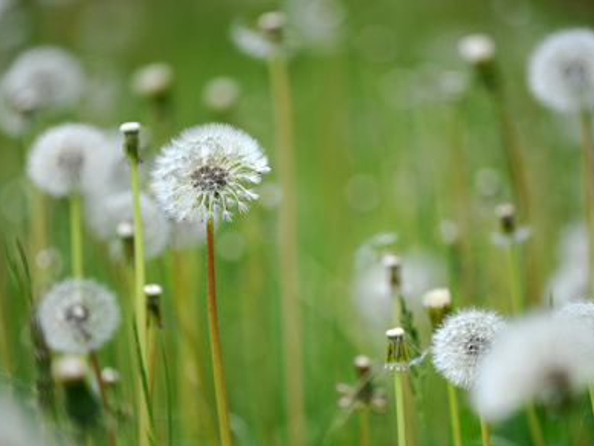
What's the z-distance of the dandelion seed at (536, 365) from the camera? A rough figure will do. Around 0.34 meters.
Give me the depth of the thin stalk at (588, 197). A rough figure will do. Around 0.62 meters.
